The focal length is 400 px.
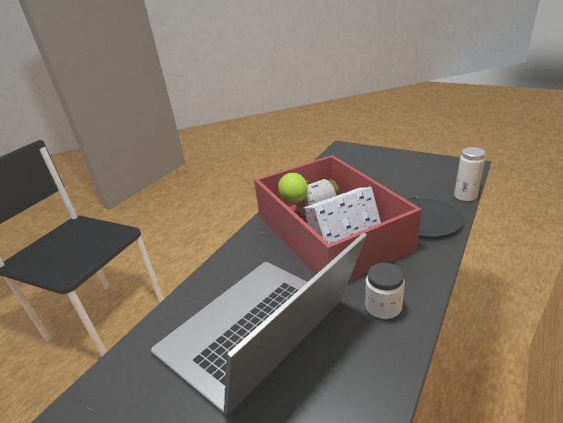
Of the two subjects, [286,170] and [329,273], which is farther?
[286,170]

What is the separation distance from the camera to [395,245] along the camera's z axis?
933 mm

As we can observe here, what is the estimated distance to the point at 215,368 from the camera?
732 mm

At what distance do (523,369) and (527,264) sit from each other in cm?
72.1

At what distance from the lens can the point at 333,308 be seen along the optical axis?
0.840 m

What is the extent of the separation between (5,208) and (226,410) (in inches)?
60.38

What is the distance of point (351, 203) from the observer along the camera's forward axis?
1.009m

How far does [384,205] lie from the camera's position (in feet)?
3.396

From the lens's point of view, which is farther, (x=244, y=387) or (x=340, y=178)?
(x=340, y=178)

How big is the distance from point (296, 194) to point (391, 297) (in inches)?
15.45

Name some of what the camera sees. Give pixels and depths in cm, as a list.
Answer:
- box (343, 215): 100.0 cm
- jar (385, 290): 76.3 cm
- laptop (242, 314): 84.3 cm

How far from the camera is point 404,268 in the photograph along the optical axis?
3.046ft

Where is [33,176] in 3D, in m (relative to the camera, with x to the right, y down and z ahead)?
(-1.061, -0.145, 1.814)

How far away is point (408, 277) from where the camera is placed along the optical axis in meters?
0.901

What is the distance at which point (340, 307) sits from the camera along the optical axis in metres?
0.844

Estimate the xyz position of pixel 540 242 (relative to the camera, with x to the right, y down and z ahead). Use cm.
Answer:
(149.1, 17.7, 221.1)

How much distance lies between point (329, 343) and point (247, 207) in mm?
2126

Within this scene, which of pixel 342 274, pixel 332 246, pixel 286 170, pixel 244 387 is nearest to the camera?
pixel 244 387
